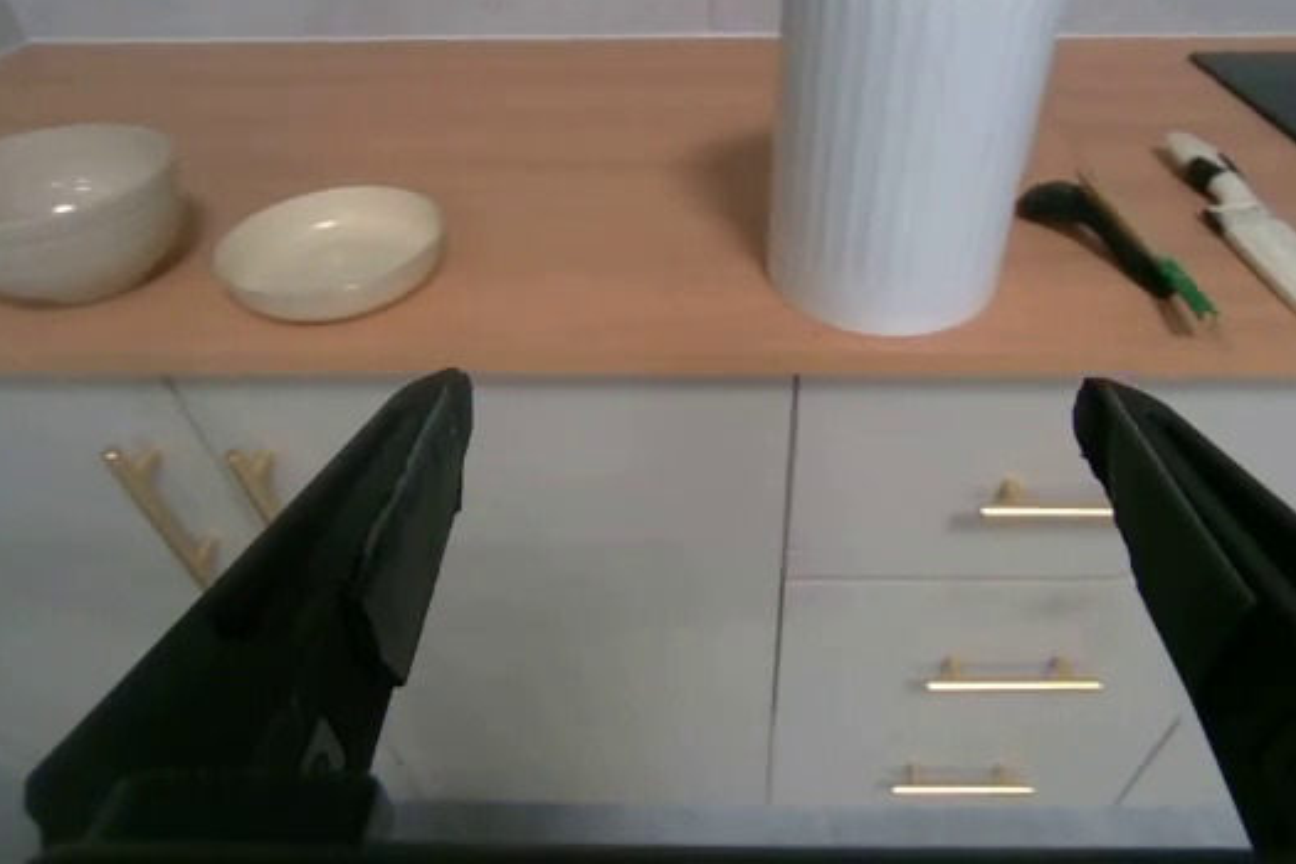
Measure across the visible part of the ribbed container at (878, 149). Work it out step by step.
Physical size ≈ 13.2 cm
Edge pixels: (775, 143), (1024, 158)
Size in the image = sqrt((1024 - 775)^2 + (158 - 143)^2) = 249 px
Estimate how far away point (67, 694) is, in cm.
80.6
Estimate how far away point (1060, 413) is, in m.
0.509
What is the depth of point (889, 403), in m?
0.503
